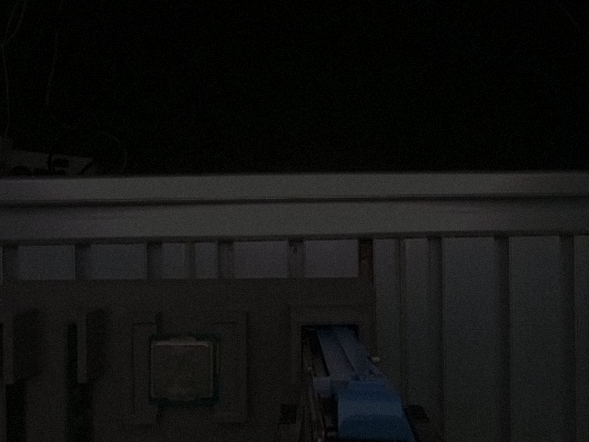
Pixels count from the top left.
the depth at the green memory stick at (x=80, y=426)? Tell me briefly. It's 25.1 centimetres away.
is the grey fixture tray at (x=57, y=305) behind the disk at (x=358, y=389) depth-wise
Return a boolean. true
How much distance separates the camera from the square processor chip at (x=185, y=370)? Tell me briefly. Its depth is about 25.6 centimetres.
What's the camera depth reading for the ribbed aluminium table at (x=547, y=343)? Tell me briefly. The camera is 27.3 centimetres from the ribbed aluminium table at (x=547, y=343).
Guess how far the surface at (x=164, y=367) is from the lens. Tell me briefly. I'd say 25.6 centimetres.
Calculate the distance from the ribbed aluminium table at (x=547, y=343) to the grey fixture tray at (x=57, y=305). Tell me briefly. Close to 27.8 centimetres.
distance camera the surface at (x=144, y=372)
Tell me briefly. 25.8 centimetres.
